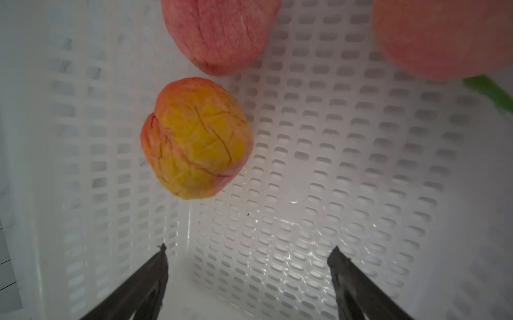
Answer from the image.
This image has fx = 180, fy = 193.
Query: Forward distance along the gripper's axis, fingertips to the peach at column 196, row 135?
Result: Approximately 1.1 in.
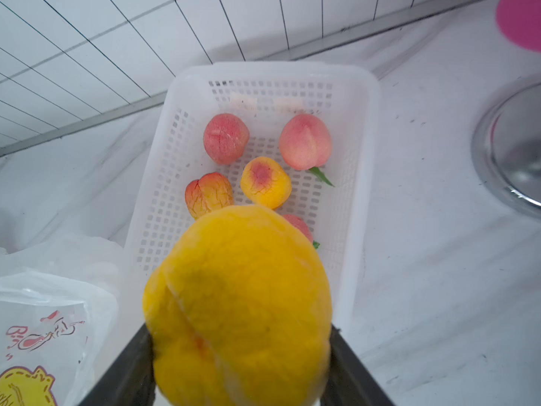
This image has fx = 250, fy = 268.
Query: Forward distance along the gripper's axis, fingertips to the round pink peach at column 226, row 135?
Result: Approximately 11.6 in.
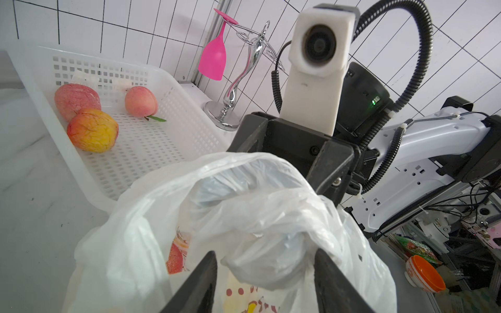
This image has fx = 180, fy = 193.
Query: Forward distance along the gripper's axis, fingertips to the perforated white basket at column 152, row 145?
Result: Approximately 12.7 in.
